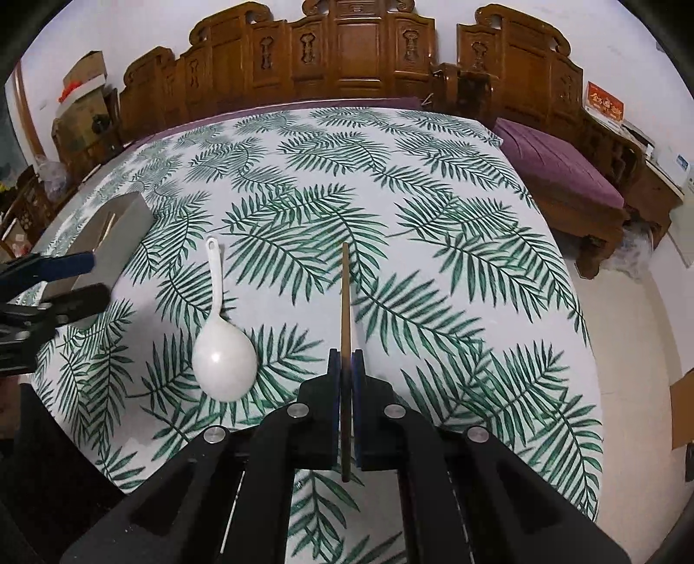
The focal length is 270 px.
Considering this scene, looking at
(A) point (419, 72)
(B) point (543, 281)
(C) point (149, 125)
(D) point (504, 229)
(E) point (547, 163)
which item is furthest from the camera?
(C) point (149, 125)

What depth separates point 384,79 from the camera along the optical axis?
3.048 ft

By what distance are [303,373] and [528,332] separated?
190mm

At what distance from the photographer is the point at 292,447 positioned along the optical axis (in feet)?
0.22

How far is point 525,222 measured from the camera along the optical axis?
10.76 inches

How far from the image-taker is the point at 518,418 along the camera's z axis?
0.493 ft

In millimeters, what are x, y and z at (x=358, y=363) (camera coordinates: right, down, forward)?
(5, 30, 110)

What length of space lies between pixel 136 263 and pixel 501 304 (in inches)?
16.51

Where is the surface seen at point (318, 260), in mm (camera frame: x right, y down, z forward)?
(-25, -30, 249)

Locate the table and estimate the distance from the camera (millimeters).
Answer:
(433,195), 306 millimeters

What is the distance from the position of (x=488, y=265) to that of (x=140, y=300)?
0.37 metres

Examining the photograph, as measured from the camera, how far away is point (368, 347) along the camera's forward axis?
0.20 metres

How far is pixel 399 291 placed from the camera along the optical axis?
223 millimetres

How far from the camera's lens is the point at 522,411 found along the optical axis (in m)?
0.15

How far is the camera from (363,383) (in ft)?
0.32

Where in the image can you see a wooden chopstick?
(345,295)

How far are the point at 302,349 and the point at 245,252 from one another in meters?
0.13

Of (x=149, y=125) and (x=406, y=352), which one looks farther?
(x=149, y=125)

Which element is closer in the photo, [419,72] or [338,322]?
[338,322]
